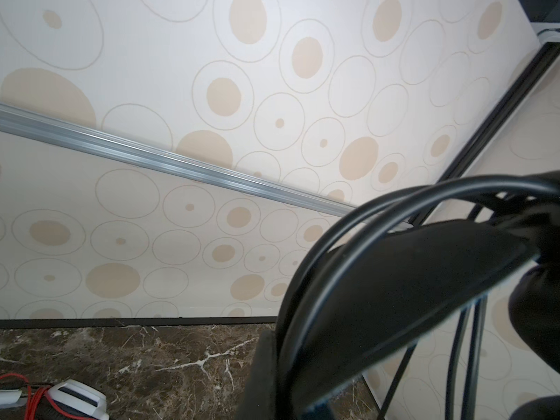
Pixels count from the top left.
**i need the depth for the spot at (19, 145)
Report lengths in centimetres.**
35.9cm.

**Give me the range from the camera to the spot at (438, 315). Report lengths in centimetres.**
6.2cm.

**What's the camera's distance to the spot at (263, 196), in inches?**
19.9in.

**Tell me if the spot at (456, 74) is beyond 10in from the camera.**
Yep.

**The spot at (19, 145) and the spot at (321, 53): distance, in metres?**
0.502m.

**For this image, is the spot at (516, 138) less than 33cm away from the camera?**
Nope.

